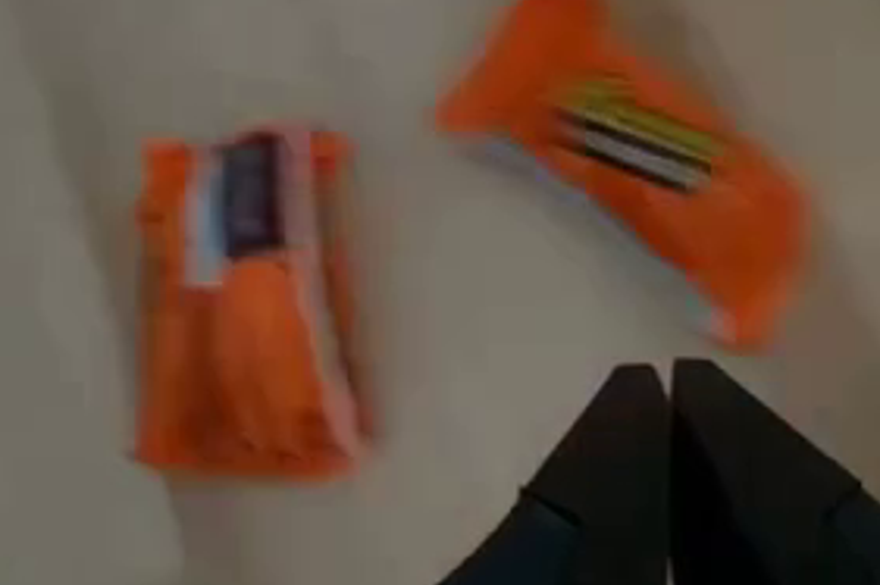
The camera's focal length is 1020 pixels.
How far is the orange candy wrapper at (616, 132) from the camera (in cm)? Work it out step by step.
Actual size ≈ 7.7 cm
Edges: (492, 39), (797, 269)
Size in pixels = sqrt((797 - 492)^2 + (269 - 39)^2) = 382 px
Distance = focal length * actual size / size in pixels = 1020 * 7.7 / 382 = 20.6 cm
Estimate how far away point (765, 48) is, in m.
0.205
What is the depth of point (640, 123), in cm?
19.0
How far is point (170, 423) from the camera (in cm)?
19.5
